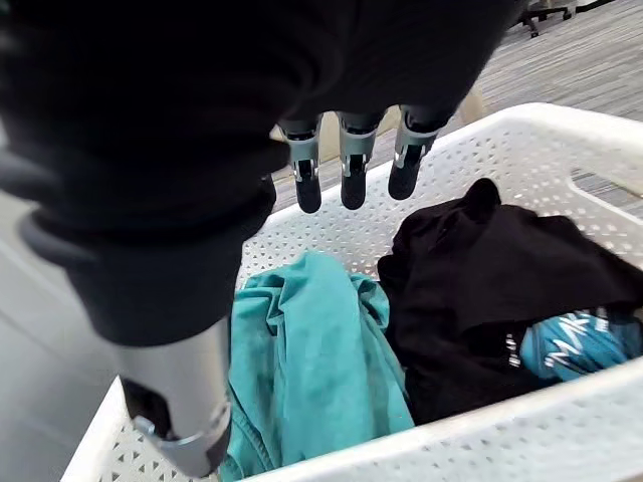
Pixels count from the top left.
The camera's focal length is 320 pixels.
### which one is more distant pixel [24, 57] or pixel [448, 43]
pixel [448, 43]

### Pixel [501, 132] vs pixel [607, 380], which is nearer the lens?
pixel [607, 380]

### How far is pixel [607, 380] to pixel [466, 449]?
64 millimetres

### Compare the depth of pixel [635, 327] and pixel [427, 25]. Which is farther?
pixel [635, 327]

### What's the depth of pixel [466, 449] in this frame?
143 millimetres

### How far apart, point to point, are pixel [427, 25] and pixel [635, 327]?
232 millimetres

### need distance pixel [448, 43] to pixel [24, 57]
75 millimetres

